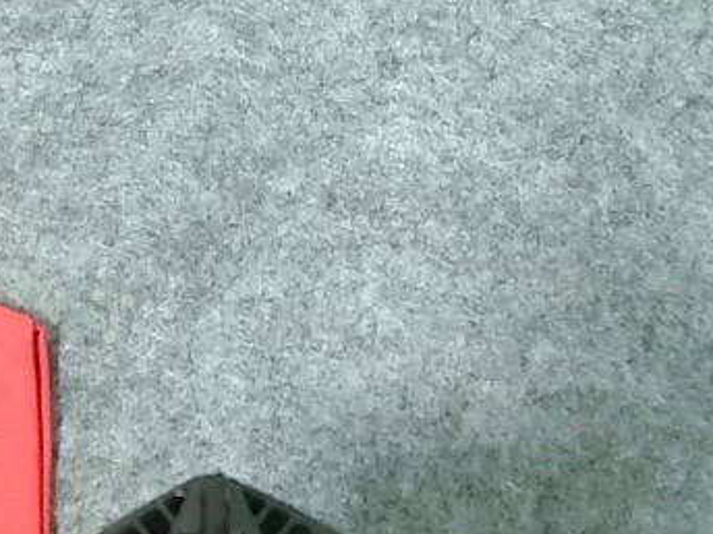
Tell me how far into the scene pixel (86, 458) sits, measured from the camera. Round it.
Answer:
~18 centimetres.
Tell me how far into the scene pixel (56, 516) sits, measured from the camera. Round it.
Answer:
~18 centimetres.
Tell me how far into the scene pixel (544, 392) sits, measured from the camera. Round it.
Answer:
~20 centimetres.
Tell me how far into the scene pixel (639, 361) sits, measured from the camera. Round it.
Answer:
~20 centimetres.
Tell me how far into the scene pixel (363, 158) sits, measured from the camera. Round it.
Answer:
~22 centimetres.
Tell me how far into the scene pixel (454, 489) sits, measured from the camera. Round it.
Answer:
~19 centimetres.
